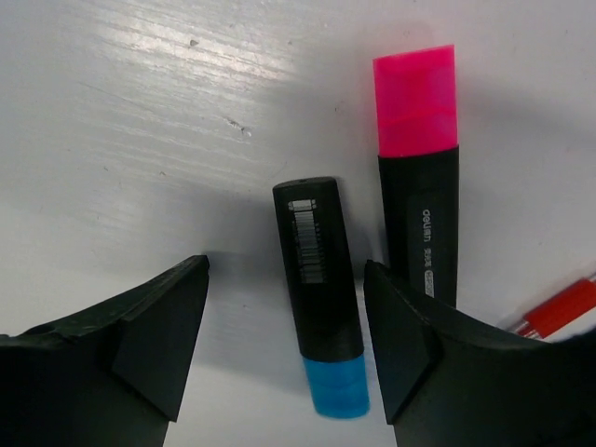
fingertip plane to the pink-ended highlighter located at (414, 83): 2.6 centimeters.
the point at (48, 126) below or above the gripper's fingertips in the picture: Above.
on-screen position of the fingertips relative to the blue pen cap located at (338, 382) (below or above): Above.
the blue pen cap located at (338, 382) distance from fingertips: 5.2 centimeters.
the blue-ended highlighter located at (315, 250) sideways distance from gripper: Right by 1.2 centimeters.
